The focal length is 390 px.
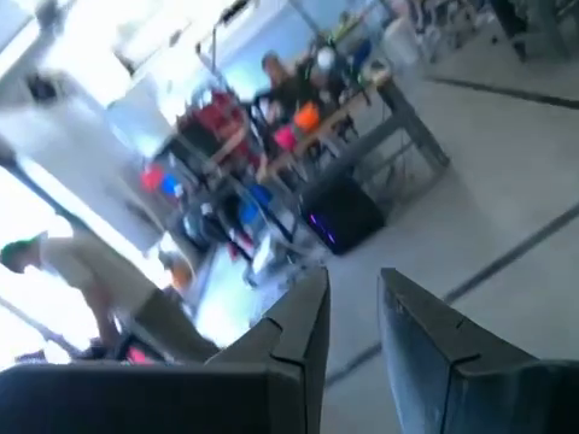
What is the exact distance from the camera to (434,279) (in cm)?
212.6

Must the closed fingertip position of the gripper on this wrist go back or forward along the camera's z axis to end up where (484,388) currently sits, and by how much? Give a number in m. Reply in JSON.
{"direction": "back", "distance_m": 0.059}

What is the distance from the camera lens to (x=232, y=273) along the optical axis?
4.523 meters

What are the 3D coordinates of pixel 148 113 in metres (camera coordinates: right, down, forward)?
(-1.358, -1.004, 3.922)

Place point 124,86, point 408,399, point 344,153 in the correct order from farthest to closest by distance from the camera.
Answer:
point 124,86 → point 344,153 → point 408,399

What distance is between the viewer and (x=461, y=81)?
4131 mm

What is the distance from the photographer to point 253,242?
4076 mm

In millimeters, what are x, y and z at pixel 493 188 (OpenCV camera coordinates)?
(1285, -178, 2351)

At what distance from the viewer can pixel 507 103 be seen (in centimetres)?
303.4

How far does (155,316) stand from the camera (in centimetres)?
228.0

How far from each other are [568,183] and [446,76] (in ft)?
10.016

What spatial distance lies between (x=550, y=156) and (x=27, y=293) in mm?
3876

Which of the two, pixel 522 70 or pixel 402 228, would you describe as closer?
pixel 402 228

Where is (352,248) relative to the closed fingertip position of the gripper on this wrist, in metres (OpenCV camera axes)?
(0.488, 0.234, 2.962)

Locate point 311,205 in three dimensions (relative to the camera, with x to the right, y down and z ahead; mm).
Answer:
(174, -86, 2940)

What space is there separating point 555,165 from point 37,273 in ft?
9.577

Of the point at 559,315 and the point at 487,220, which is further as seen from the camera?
the point at 487,220

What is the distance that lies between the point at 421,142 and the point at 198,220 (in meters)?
2.192

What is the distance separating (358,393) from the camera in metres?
1.924

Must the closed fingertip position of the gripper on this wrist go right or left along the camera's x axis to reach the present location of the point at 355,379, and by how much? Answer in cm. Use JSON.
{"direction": "right", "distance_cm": 33.0}

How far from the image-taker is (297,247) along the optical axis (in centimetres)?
366.5

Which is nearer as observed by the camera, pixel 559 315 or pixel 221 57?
pixel 559 315

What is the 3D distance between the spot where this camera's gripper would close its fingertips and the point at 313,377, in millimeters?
55

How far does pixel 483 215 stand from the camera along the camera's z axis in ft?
7.319

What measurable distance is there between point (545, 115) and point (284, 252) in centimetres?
237.2

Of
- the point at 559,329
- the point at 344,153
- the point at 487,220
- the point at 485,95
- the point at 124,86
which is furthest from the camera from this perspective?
the point at 124,86

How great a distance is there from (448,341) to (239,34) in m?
4.418
